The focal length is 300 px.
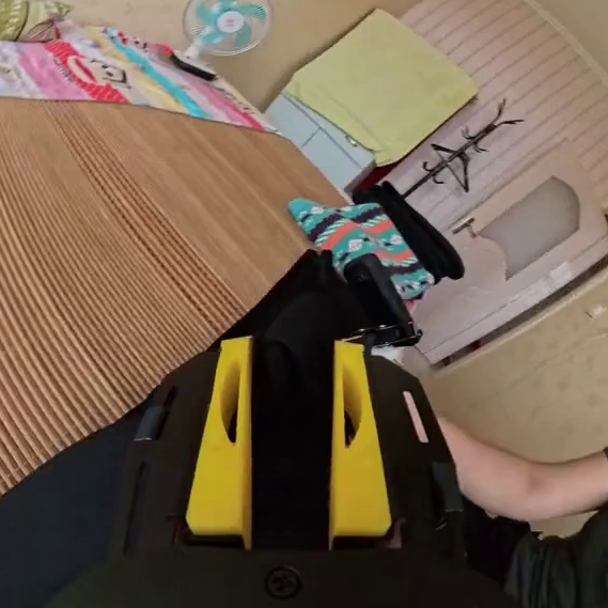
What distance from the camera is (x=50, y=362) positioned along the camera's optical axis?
23.5 cm

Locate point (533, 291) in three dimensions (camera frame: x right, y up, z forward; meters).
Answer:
(2.082, 0.184, 2.275)

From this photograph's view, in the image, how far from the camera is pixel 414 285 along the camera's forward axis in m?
0.934

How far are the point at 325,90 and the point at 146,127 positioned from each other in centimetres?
214.7

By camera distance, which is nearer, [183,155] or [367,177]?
[183,155]

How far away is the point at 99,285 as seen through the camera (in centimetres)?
32.6

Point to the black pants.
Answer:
(47, 531)

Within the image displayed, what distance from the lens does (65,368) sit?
0.244 m

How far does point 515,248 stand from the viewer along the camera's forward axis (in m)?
2.280

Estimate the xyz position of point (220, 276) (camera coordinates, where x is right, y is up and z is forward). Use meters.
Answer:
(-0.142, 0.049, 0.504)

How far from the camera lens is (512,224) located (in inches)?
88.18

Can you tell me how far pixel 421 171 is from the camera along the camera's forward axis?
8.039 ft

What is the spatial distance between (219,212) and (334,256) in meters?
0.345

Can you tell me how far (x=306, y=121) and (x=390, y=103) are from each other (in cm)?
71.1

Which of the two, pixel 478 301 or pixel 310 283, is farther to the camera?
pixel 478 301

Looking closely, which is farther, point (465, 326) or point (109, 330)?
point (465, 326)

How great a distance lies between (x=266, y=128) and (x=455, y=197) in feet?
6.072

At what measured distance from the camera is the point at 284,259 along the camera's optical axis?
69.1 cm
